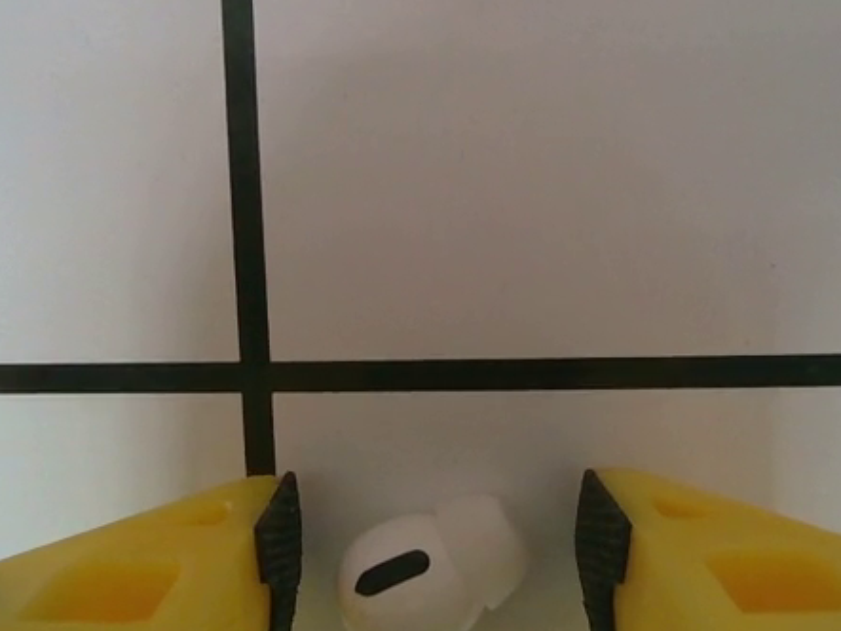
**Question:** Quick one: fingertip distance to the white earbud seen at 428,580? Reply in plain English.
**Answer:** The white earbud seen at 428,580 is located 0.9 cm from the end effector's fingertips.

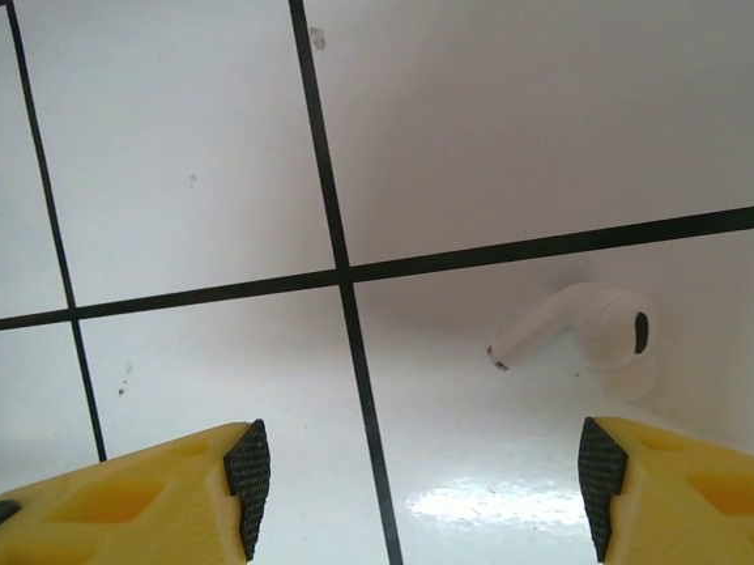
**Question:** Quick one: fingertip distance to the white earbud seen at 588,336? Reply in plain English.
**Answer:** The white earbud seen at 588,336 is located 4.1 cm from the end effector's fingertips.

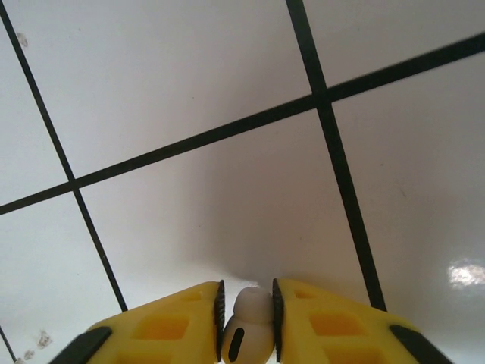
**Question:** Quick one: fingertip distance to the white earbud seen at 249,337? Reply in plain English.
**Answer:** The white earbud seen at 249,337 is located 1.2 cm from the end effector's fingertips.

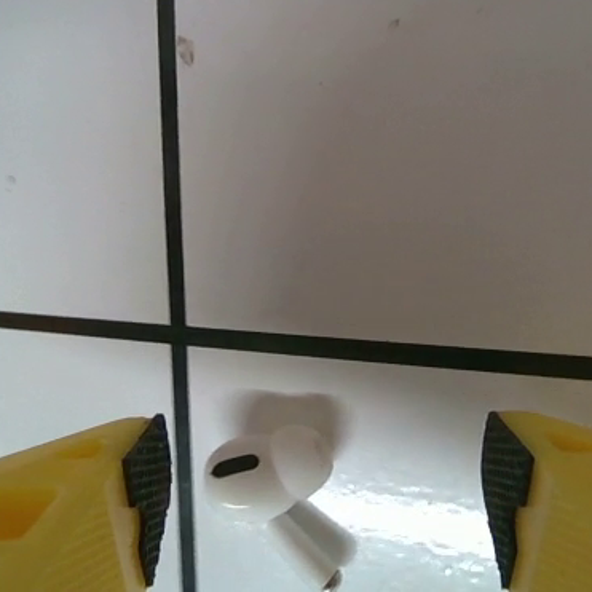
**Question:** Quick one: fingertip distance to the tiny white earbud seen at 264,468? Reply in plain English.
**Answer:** The tiny white earbud seen at 264,468 is located 2.8 cm from the end effector's fingertips.

